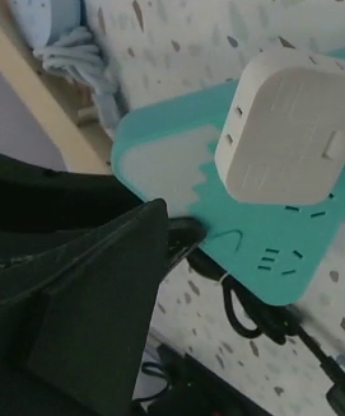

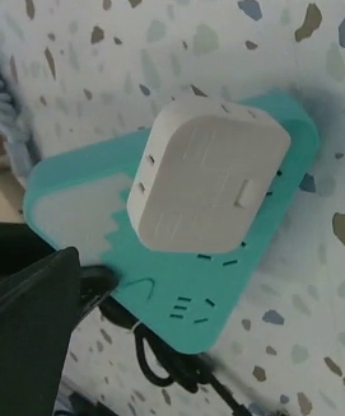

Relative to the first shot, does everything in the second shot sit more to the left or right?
left
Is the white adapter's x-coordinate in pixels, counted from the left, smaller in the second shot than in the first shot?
yes
